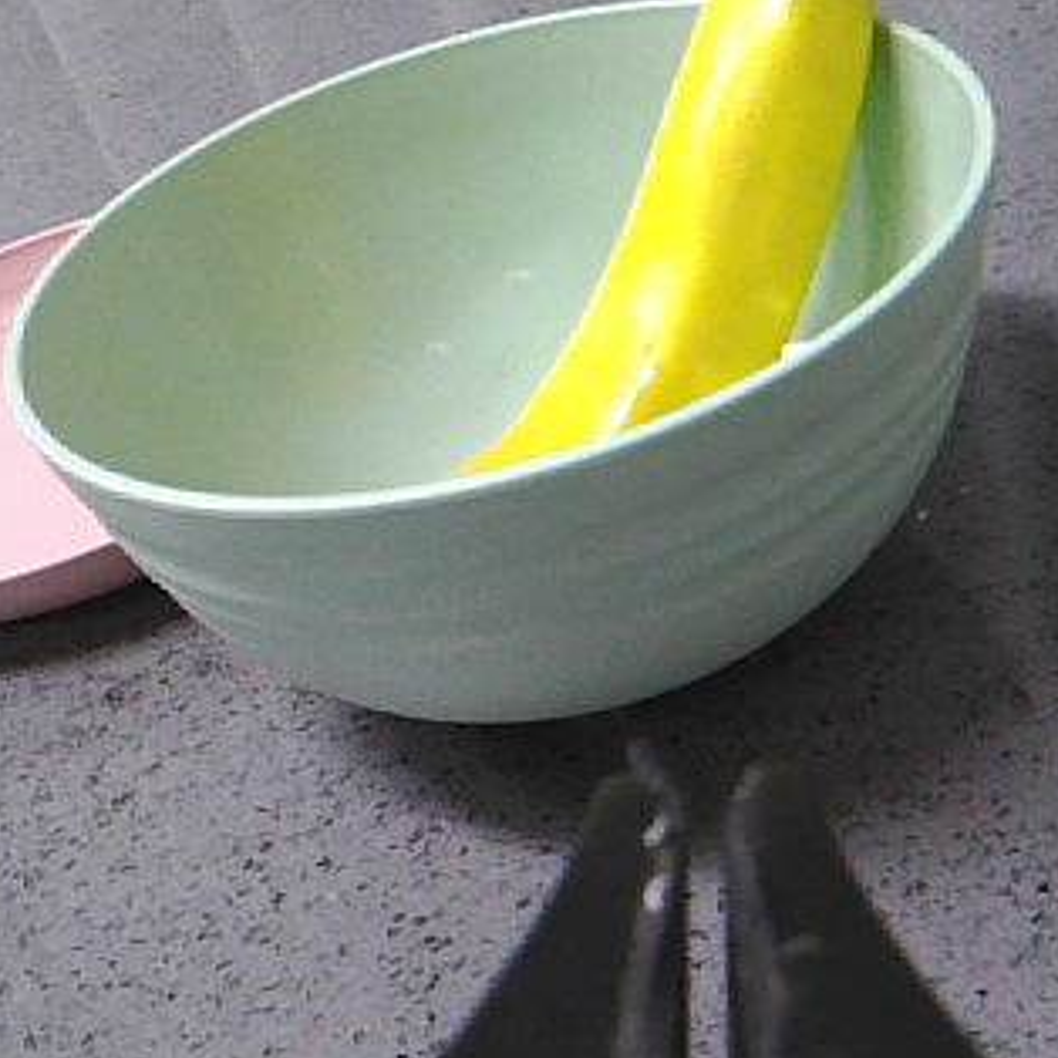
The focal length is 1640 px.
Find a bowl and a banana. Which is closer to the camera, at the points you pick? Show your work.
Bowl: pixel (264, 362), depth ≈ 39.6 cm
Banana: pixel (699, 301), depth ≈ 35.5 cm
Compare the depths: 35.5 < 39.6
Closer to the camera: banana
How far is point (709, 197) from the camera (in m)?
0.35
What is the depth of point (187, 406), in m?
0.37
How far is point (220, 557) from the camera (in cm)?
27.1
